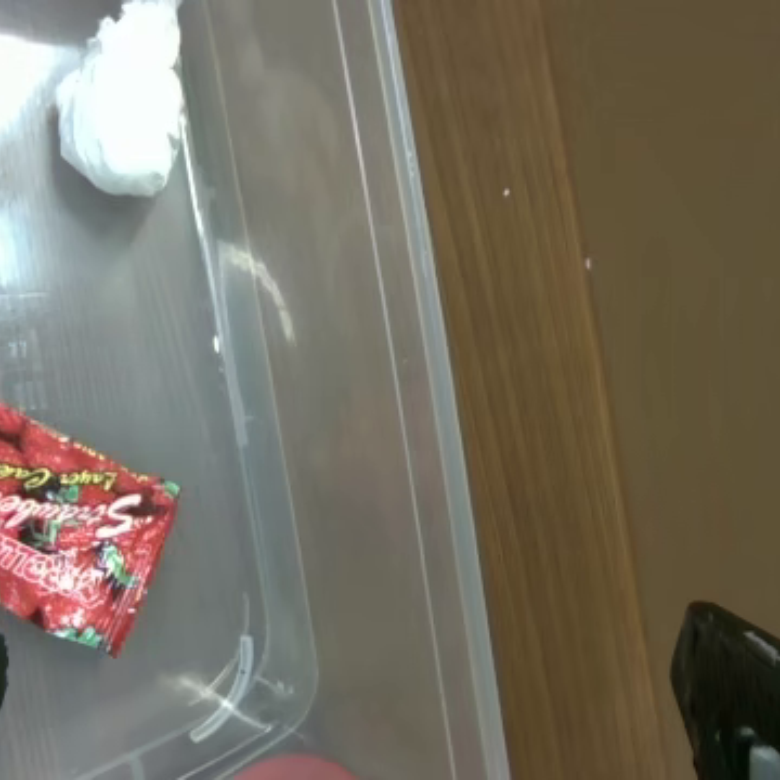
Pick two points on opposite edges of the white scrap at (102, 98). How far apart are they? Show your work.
Actual size ≈ 4.2 cm
Edges: (55, 98), (183, 98)
Size in the image = 183 - 55 = 128 px
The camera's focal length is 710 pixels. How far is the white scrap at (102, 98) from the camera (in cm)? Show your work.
Depth = focal length · actual size / size in the image = 710 · 4.2 / 128 = 23.3 cm
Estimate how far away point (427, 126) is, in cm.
36.0
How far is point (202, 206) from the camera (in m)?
0.270
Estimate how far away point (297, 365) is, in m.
0.254
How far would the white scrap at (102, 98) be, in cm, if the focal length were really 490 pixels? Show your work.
Depth = focal length · actual size / size in the image = 490 · 4.2 / 128 = 16.1 cm
